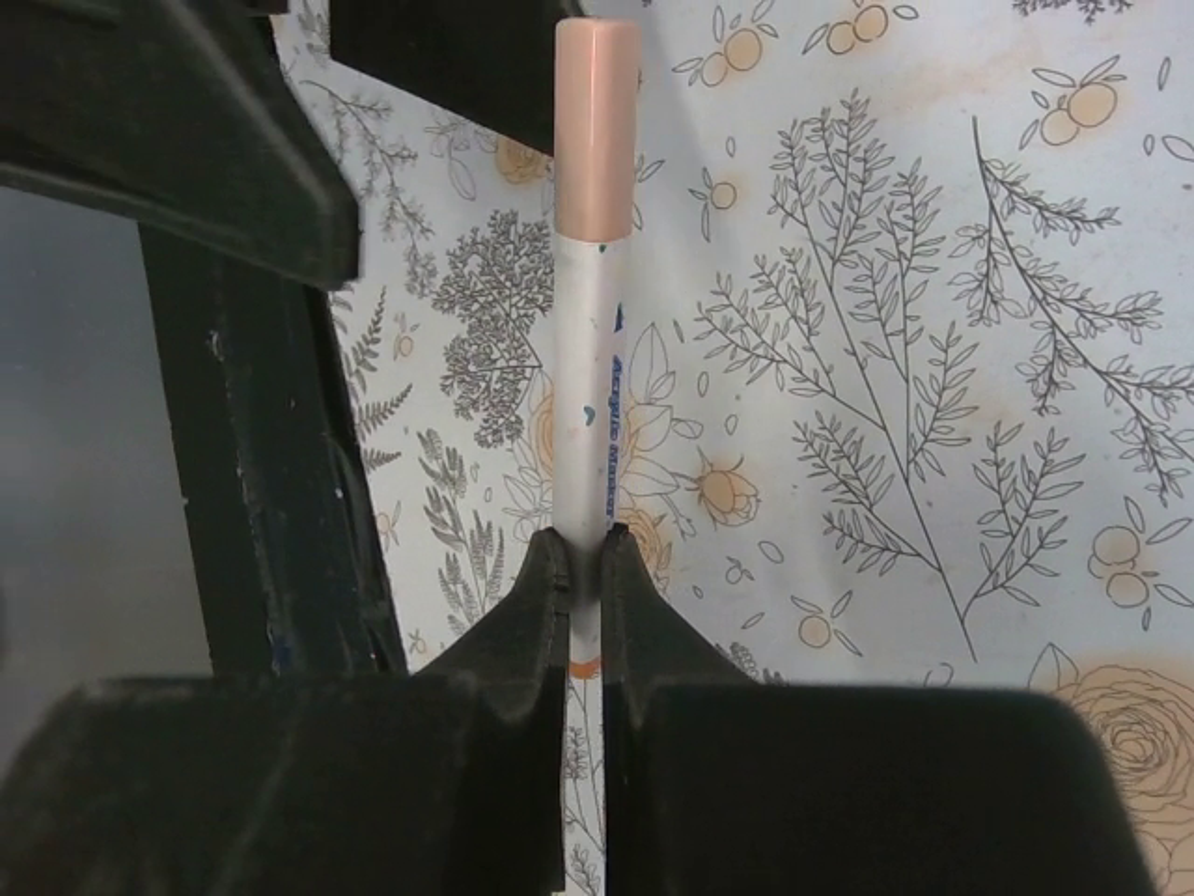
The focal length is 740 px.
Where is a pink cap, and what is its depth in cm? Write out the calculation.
Pixel: (599, 51)
Endpoints: (554, 128), (634, 130)
Span in the image = sqrt((634 - 554)**2 + (130 - 128)**2) = 80 px
True span ~ 1.2 cm
Depth = focal length * true span / span in the image = 740 * 1.2 / 80 = 11.1 cm
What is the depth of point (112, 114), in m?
0.091
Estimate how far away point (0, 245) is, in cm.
49.7
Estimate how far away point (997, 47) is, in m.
0.182
